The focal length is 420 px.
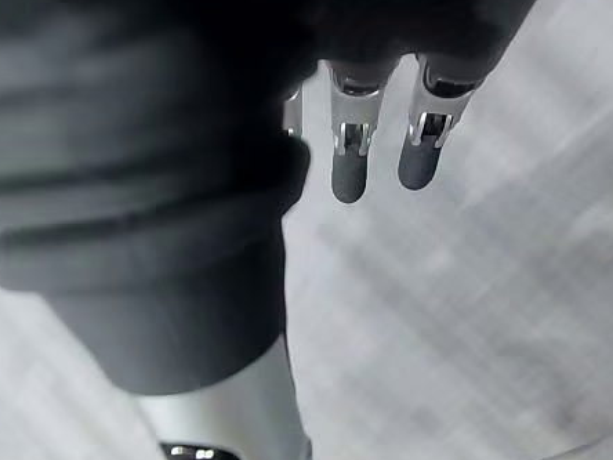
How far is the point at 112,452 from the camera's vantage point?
1166mm

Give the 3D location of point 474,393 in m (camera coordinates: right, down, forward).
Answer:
(0.238, 0.231, 0.568)

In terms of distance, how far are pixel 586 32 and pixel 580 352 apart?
1.199 feet

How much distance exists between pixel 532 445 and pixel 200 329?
642 mm

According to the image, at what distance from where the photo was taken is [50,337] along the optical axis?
1134 millimetres

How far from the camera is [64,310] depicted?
74 mm

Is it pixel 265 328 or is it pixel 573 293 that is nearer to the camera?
pixel 265 328

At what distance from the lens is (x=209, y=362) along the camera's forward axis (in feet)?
0.257

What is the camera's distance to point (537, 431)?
53.8 centimetres

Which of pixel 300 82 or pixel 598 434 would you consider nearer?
pixel 300 82

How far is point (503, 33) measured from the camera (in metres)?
0.083

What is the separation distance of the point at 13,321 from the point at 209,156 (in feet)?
4.746

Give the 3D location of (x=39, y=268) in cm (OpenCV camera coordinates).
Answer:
(-4.3, 0.6, 6.8)

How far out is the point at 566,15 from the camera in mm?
443

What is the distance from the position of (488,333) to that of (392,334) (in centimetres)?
13.3

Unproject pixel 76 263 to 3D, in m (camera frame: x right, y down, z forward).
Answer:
(-0.037, 0.005, 0.067)

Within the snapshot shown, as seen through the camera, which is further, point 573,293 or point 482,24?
point 573,293

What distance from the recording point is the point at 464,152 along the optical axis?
505 mm

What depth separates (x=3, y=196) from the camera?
0.208 ft

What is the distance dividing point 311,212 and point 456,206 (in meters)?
0.205

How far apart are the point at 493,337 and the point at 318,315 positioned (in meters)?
0.261
